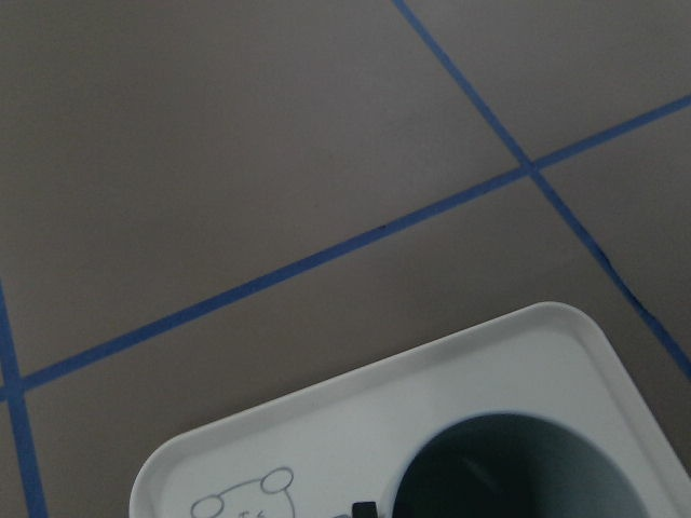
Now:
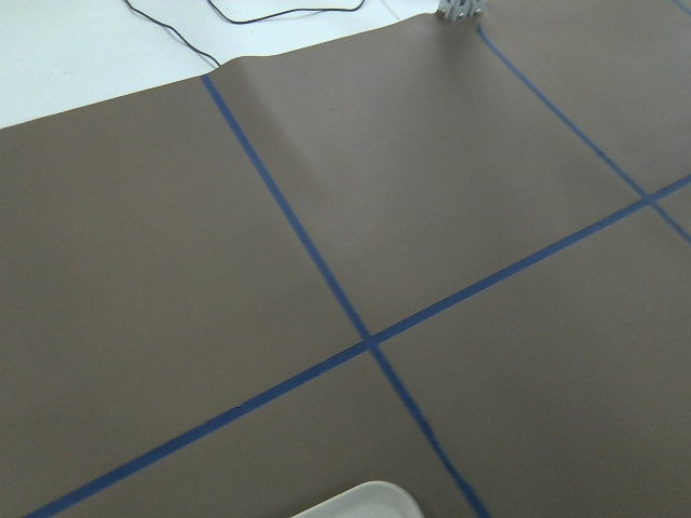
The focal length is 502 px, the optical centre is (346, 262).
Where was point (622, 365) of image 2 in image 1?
out of view
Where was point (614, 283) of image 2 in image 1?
out of view
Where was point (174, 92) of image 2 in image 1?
out of view
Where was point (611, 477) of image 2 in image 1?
out of view
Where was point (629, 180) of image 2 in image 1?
out of view
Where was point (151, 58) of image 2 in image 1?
out of view
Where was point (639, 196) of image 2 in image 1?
out of view
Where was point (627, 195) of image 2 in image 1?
out of view
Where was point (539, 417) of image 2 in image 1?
out of view
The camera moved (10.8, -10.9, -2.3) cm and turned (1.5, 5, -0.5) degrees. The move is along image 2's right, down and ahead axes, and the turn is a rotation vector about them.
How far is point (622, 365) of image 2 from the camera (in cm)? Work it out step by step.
Same point in image 1: out of view, so can't triangulate
Estimated depth ≈ 50.1 cm
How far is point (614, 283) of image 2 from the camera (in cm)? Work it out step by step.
Same point in image 1: out of view, so can't triangulate
Estimated depth ≈ 55.1 cm
